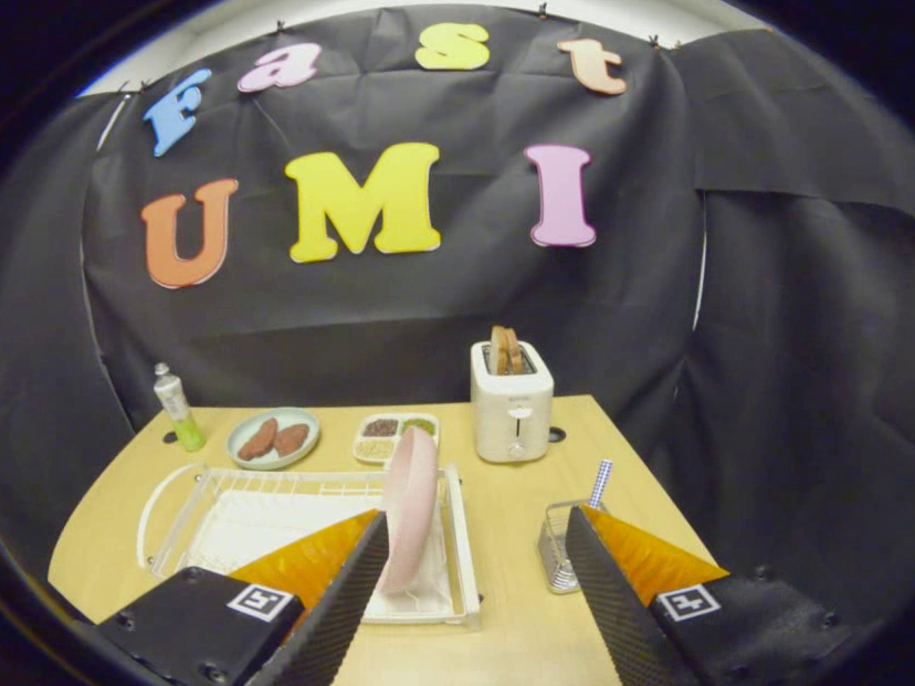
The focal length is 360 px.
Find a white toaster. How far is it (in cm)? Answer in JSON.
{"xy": [508, 394], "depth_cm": 55.8}
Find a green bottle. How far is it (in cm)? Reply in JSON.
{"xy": [179, 403], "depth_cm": 51.7}
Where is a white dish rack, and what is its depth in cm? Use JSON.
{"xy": [248, 510], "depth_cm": 43.3}
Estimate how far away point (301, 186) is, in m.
0.62
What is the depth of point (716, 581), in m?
0.07
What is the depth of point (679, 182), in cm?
72.1
